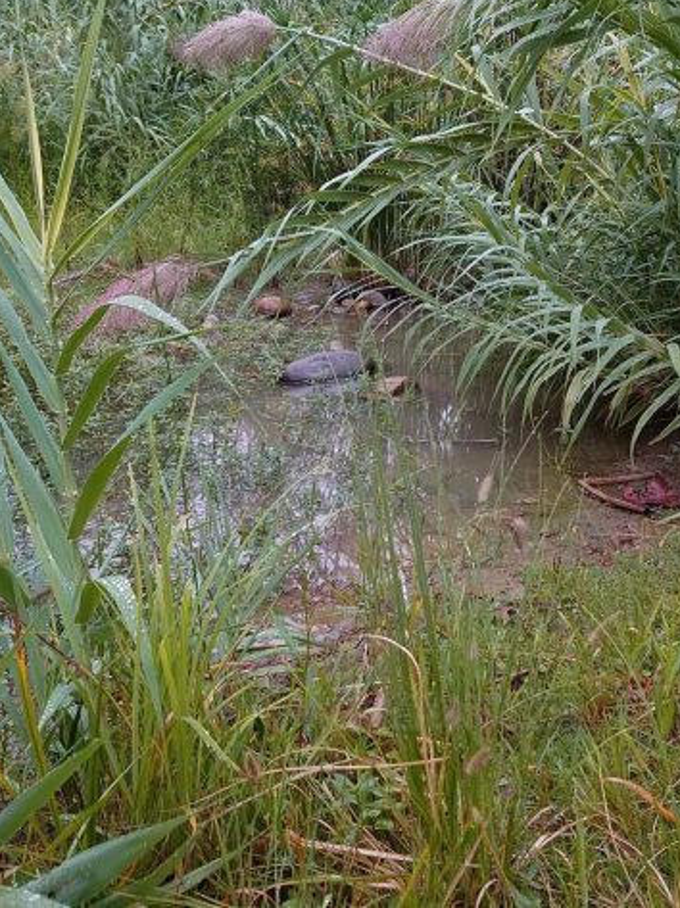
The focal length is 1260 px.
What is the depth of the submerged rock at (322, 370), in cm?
410.9
